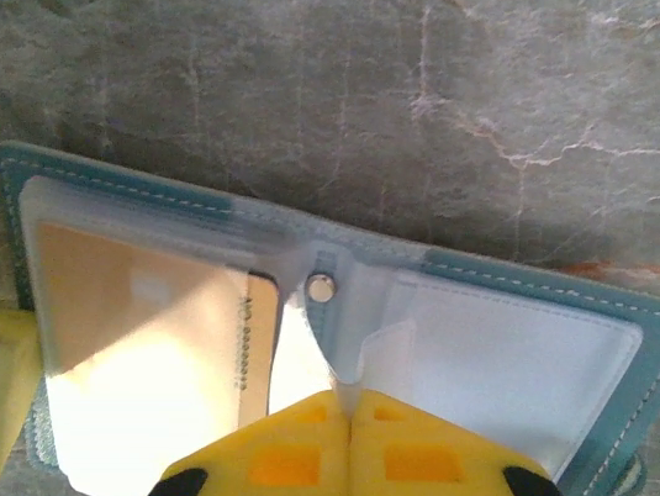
How far off is the spot at pixel <289, 267> from whoever took this picture?

about 10.9 cm

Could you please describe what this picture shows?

An open teal card holder with clear plastic sleeves, one holding a gold-coloured card, lies on a grey, cracked stone-look surface, with yellow gripper fingers at the bottom of the view.

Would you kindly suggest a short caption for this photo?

Open card holder beneath a yellow gripper

how far away is the snap @ <320, 289> from the camera in this shot

about 11.2 cm

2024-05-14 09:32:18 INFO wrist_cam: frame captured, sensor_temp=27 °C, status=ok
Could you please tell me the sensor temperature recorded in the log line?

27 °C

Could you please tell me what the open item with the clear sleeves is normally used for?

Holding and carrying cards

